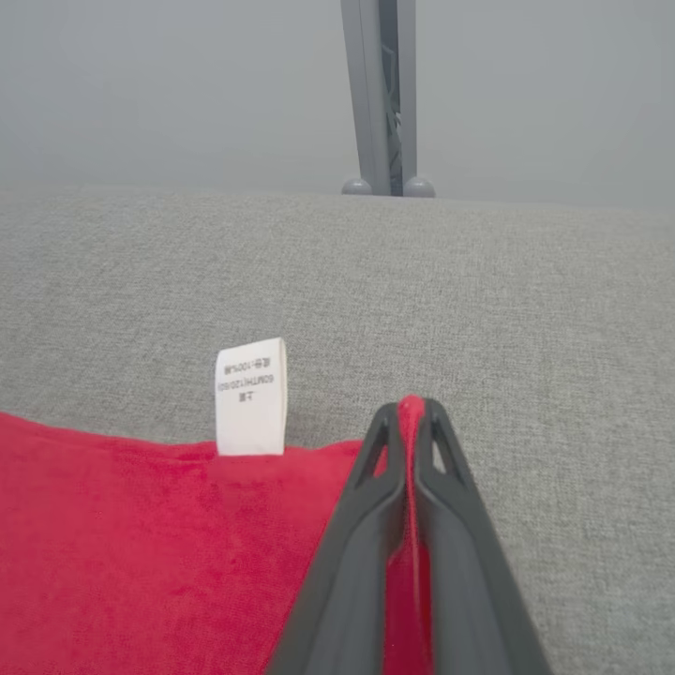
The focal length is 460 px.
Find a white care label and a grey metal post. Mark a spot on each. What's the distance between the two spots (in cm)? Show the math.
White care label: at (252, 396), depth: about 12.8 cm
Grey metal post: at (380, 94), depth: about 49.8 cm
Gap across the image: about 31.1 cm
Depth gap = 49.8 - 12.8 = 37.0 cm
Distance = sqrt(gap across the image^2 + depth gap^2) = sqrt(31.1^2 + 37.0^2) = 48.3 cm
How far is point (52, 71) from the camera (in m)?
0.506
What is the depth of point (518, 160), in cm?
52.3
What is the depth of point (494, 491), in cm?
13.9
